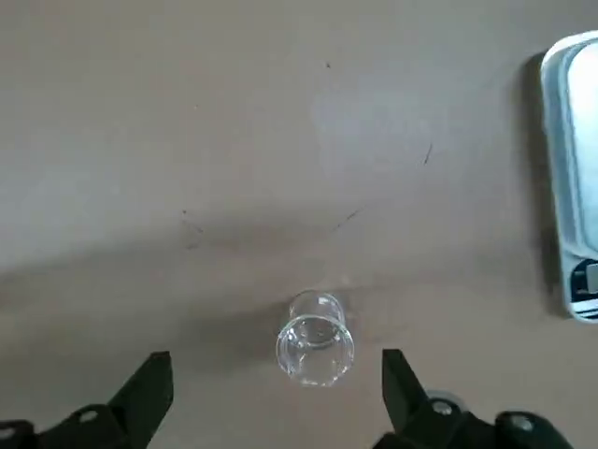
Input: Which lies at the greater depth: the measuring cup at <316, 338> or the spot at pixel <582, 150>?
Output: My answer is the measuring cup at <316, 338>.
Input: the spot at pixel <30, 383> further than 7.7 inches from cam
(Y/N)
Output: Y
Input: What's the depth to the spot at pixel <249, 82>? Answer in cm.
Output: Roughly 27.0 centimetres from the viewpoint.
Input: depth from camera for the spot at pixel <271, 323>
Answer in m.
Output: I'd estimate 0.294 metres.
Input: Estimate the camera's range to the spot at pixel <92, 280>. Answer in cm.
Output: Maybe 29.4 centimetres.
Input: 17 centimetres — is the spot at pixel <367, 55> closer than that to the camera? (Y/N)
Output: N
